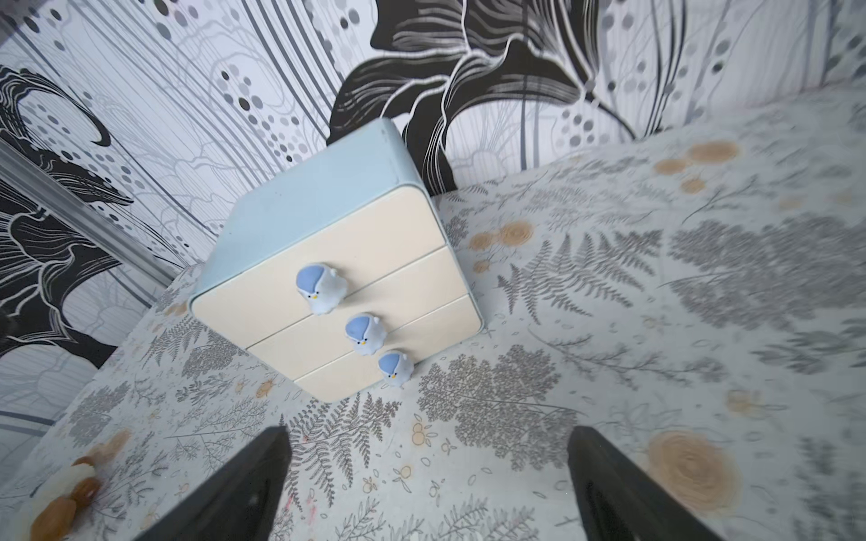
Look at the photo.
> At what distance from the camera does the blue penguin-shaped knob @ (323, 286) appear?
It's roughly 18.3 cm from the lens.
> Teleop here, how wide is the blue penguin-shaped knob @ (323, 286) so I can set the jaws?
Best guess: 2.9 cm.
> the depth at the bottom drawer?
Looks like 26.4 cm.
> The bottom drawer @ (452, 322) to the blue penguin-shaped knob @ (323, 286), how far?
Estimated: 12.1 cm.
